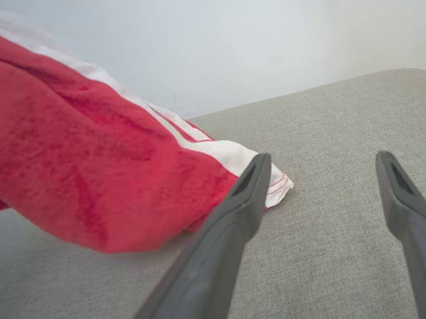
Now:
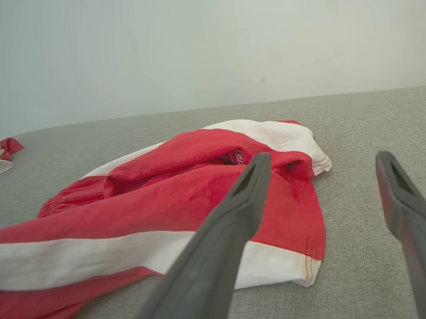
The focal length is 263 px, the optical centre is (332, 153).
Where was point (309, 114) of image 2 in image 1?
[216, 130]
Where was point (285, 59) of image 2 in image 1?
[192, 71]
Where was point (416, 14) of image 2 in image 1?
[323, 7]
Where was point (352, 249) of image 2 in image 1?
[254, 289]
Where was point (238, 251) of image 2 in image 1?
on the gripper
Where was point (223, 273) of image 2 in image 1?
on the gripper
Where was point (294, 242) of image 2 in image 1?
hidden
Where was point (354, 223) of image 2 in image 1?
[258, 255]
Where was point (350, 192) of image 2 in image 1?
hidden
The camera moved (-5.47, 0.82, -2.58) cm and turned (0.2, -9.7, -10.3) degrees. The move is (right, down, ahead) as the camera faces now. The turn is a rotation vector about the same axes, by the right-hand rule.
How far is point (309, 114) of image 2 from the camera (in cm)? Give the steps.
Same point in image 1: (216, 130)
Lens distortion: small
Corrected for the turn = (216, 130) rotated by (-0.2, 9.7, 10.3) degrees = (271, 117)
Shift in x = 271 - 309 = -38 px
Pixels from centre = 271 - 332 = -61 px
Depth = (focal length * move right - pixels from centre * move ahead) / shift = (263 * (-5.47) - (-61) * (-2.58)) / (-38) = (-1438.61 - 157.38) / (-38) = -1595.99 / (-38) = 42.0 cm
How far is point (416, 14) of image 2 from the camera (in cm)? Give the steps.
Same point in image 1: (323, 7)
Lens distortion: small
Corrected for the turn = (323, 7) rotated by (-0.2, 9.7, 10.3) degrees = (394, 11)
Shift in x = 394 - 416 = -22 px
Pixels from centre = 394 - 332 = 62 px
Depth = (focal length * move right - pixels from centre * move ahead) / shift = (263 * (-5.47) - 62 * (-2.58)) / (-22) = (-1438.61 - (-159.96)) / (-22) = -1278.65 / (-22) = 58.1 cm
